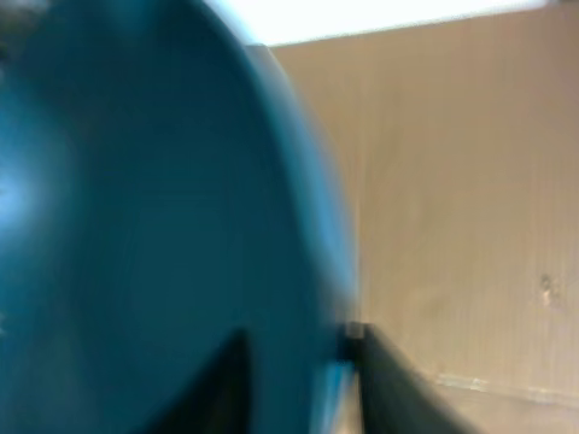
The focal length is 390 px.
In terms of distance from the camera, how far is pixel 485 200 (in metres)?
0.417

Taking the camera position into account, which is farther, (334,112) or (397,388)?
(334,112)

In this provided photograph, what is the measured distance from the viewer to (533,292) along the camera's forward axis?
0.398 m

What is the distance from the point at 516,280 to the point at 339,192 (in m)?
0.217

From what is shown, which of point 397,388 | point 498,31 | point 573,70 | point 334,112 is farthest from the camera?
point 334,112

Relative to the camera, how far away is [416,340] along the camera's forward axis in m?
0.450

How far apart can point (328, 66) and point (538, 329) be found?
0.382 m

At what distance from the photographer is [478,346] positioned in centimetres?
42.2

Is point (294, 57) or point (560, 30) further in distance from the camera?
point (294, 57)

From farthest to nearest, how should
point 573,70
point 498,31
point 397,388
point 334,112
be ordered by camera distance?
point 334,112 → point 498,31 → point 573,70 → point 397,388

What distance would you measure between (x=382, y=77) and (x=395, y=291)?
0.833 feet

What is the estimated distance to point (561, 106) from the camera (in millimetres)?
387

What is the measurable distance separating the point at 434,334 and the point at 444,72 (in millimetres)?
295

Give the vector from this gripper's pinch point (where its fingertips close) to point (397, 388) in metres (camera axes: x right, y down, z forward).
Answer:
(0.017, -0.006, -0.032)

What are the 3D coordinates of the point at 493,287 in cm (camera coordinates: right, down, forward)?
(21.8, 7.5, 41.4)

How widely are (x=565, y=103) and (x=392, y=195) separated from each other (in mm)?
194

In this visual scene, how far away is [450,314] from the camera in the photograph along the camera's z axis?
0.434 m

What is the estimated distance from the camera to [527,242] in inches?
15.75

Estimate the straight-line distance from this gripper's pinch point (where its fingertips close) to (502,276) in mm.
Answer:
389

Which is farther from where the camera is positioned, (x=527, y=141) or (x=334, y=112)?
(x=334, y=112)

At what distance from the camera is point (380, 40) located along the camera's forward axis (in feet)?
1.531

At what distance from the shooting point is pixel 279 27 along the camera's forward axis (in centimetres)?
48.2

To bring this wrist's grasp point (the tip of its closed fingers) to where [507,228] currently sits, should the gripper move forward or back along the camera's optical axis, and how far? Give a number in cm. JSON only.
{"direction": "forward", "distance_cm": 31.3}

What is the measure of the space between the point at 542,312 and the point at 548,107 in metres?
0.209

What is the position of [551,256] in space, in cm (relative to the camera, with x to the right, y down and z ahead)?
(26.6, 4.0, 39.1)

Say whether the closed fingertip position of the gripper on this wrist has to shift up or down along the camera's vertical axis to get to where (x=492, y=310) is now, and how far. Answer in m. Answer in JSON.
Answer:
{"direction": "down", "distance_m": 0.066}

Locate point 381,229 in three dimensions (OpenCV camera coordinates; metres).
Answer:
(0.110, 0.015, 0.465)
